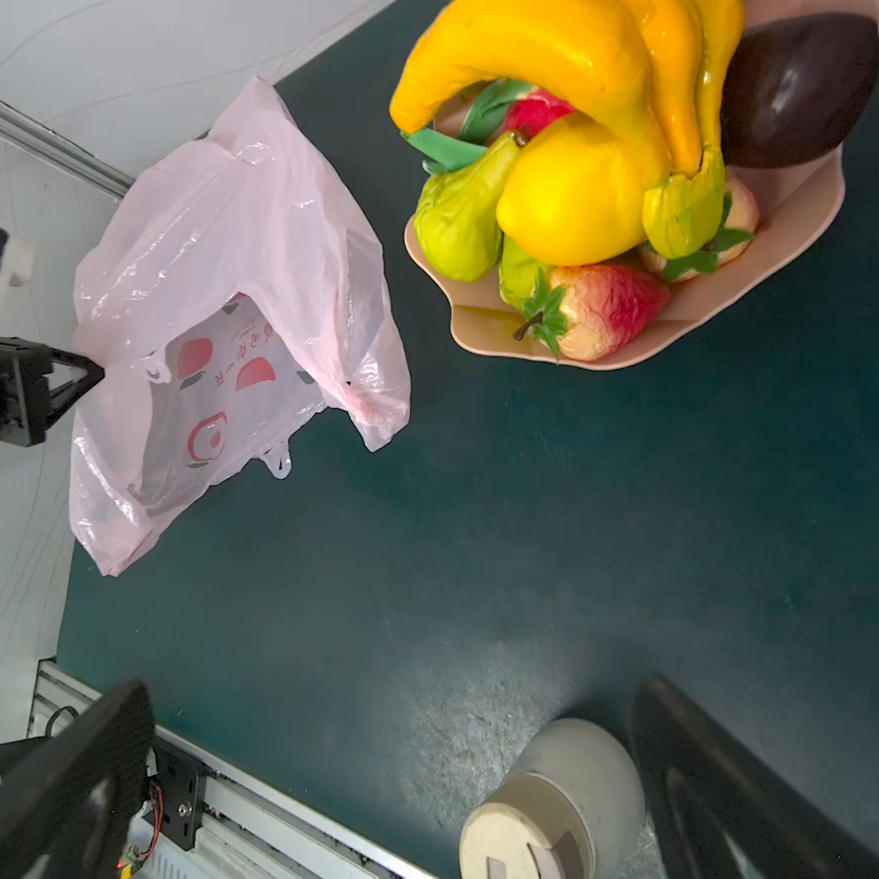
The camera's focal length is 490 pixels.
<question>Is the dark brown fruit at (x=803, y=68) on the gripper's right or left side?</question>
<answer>Right.</answer>
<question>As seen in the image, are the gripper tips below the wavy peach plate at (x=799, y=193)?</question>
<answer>Yes.</answer>
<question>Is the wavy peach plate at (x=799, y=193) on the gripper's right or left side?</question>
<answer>Right.</answer>
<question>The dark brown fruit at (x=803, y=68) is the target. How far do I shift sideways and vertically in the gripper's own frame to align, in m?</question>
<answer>Right: 0.171 metres and up: 0.123 metres.</answer>
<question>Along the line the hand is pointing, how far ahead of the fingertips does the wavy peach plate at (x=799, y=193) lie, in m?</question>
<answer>About 0.200 metres.</answer>
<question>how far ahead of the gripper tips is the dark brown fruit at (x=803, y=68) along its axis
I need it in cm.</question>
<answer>About 18.2 centimetres.</answer>
